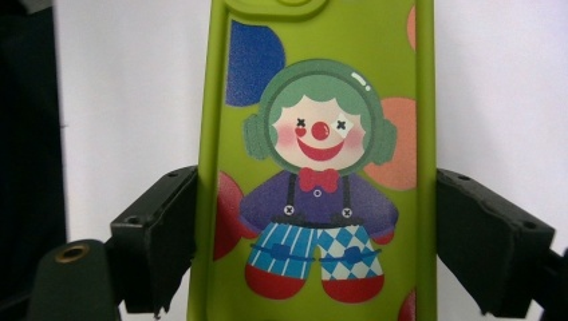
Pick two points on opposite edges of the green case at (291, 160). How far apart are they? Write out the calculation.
True size ≈ 6.5 cm
Opposite edges: (200, 160), (434, 160)
Size in the image = 434 − 200 = 234 px
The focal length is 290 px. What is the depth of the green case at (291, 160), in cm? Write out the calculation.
Distance = focal length × true size ÷ size in the image = 290 × 6.5 ÷ 234 = 8.1 cm
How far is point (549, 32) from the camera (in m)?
0.186
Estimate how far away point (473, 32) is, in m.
0.187
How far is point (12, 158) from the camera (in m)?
0.222
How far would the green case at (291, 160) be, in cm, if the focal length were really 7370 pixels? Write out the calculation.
Distance = focal length × true size ÷ size in the image = 7370 × 6.5 ÷ 234 = 204.7 cm
